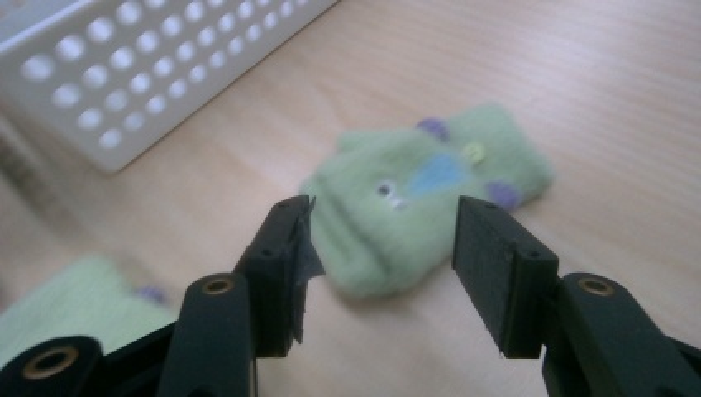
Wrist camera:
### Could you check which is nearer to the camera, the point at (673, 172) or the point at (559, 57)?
point at (673, 172)

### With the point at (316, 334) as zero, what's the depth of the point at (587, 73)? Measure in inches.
2.6

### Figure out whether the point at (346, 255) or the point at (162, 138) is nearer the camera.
point at (346, 255)

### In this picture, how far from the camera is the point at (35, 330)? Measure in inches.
5.7

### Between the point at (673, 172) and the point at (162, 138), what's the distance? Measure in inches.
10.9

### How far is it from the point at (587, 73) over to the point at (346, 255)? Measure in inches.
7.4

